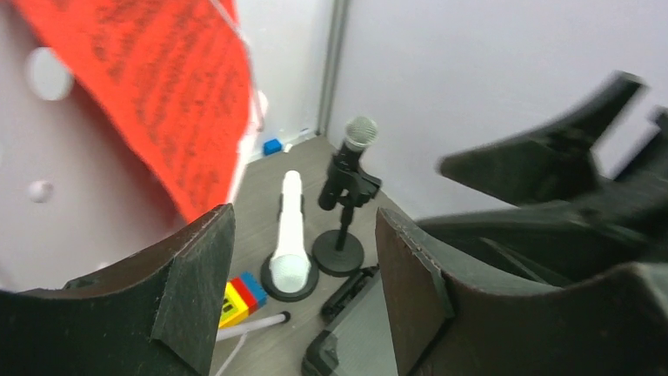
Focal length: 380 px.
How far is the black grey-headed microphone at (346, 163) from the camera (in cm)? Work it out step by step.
Real size ≈ 4.7 cm
Opposite edges: (332, 156), (358, 169)
Size in pixels = √((358 − 332)² + (169 − 156)²) = 29 px
Depth = focal length × real size / size in pixels = 380 × 4.7 / 29 = 61.6 cm
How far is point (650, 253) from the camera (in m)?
0.140
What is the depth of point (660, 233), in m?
0.139
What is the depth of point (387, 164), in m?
0.944
